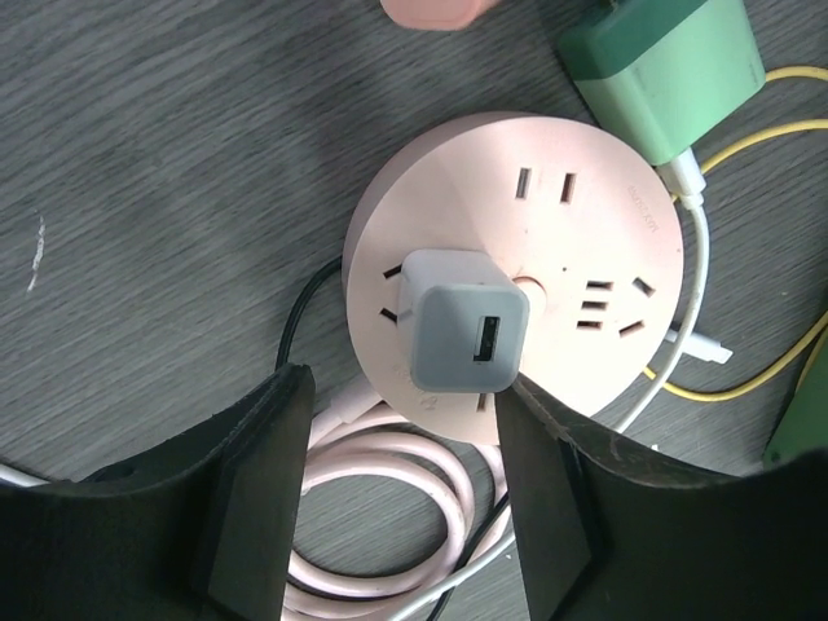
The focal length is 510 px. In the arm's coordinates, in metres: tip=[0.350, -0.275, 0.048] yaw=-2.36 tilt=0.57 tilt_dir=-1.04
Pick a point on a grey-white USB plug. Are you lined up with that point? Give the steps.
Grey-white USB plug: at (468, 337)
Spot straight below the gripper: (403, 375)
Gap right in the image ≈ 0.010 m
Gap up in the image ≈ 0.024 m
Image right, in the arm's axes = (cos(yaw), sin(yaw)) = (cos(-2.36), sin(-2.36)) = (-0.710, -0.704)
Image up, in the arm's axes = (-sin(yaw), cos(yaw)) = (0.704, -0.710)
Move = gap right · image right + gap up · image up = 0.010 · (-0.710, -0.704) + 0.024 · (0.704, -0.710) = (0.010, -0.024) m
Goal = tip + move = (0.350, -0.275) + (0.010, -0.024) = (0.360, -0.299) m
Length of the move = √(0.010² + (-0.024)²) = 0.026 m
Lined up (within 0.02 m)? 0.026 ≥ 0.02, so no
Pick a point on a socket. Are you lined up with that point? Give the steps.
Socket: at (453, 194)
Spot straight below the gripper: (403, 375)
Gap right in the image ≈ 0.013 m
Gap up in the image ≈ 0.052 m
Image right, in the arm's axes = (cos(yaw), sin(yaw)) = (cos(-2.36), sin(-2.36)) = (-0.710, -0.704)
Image up, in the arm's axes = (-sin(yaw), cos(yaw)) = (0.704, -0.710)
Move = gap right · image right + gap up · image up = 0.013 · (-0.710, -0.704) + 0.052 · (0.704, -0.710) = (0.027, -0.046) m
Goal = tip + move = (0.350, -0.275) + (0.027, -0.046) = (0.377, -0.321) m
Length of the move = √(0.027² + (-0.046)²) = 0.053 m
Lined up (within 0.02 m)? 0.053 ≥ 0.02, so no
